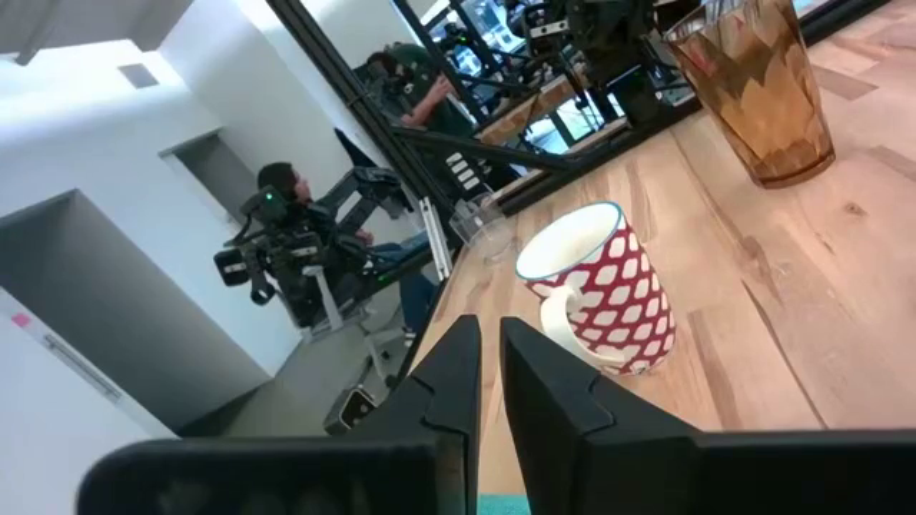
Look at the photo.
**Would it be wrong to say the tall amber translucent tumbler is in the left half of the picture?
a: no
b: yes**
b: yes

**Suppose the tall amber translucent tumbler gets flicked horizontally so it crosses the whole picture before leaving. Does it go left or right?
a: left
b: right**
a: left

